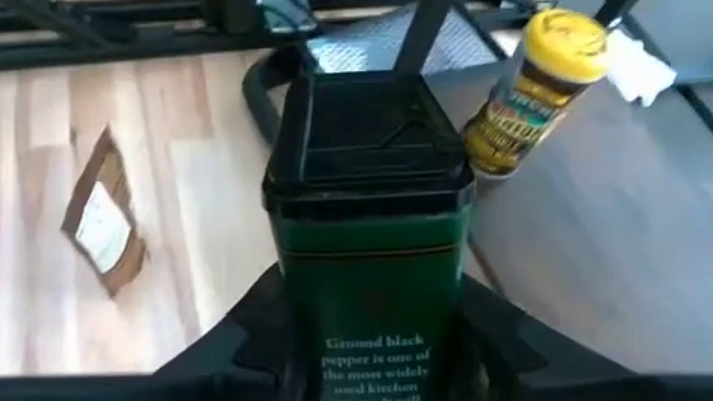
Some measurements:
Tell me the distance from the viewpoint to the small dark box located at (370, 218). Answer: 0.069 meters
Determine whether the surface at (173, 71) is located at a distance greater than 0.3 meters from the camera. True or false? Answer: true
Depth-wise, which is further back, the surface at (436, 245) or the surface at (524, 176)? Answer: the surface at (524, 176)
